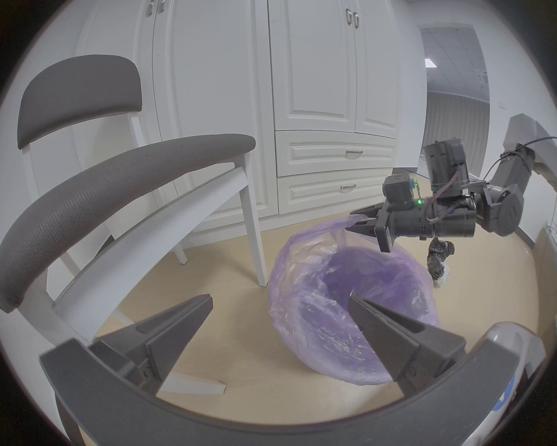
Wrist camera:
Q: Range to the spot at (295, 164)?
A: The spot at (295, 164) lies at roughly 60.0cm from the camera.
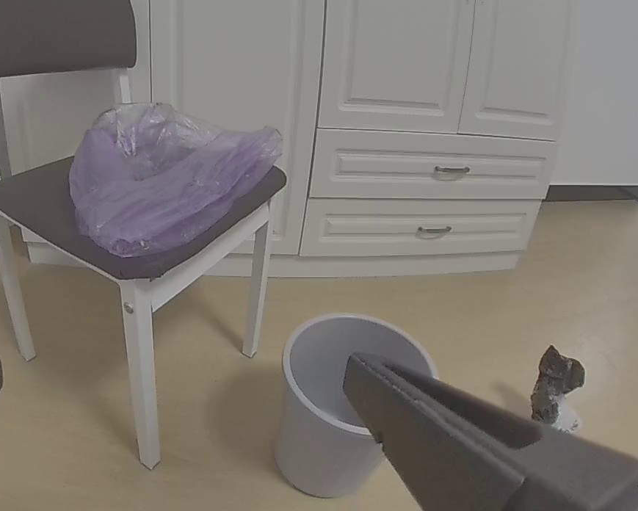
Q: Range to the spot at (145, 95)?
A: The spot at (145, 95) lies at roughly 75.1cm from the camera.
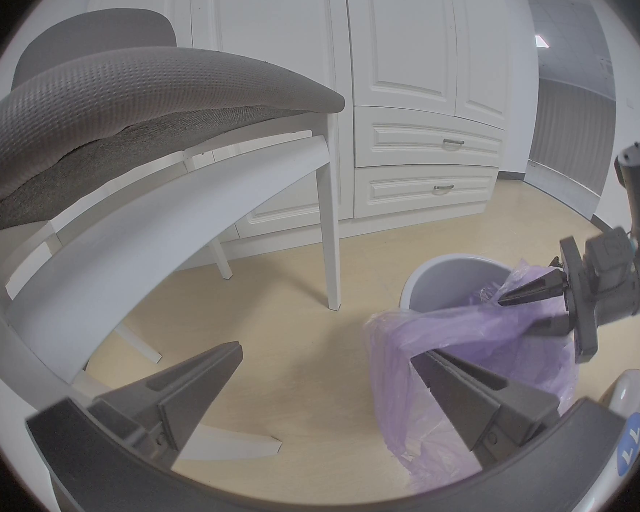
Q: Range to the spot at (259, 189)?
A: The spot at (259, 189) lies at roughly 12.8cm from the camera.
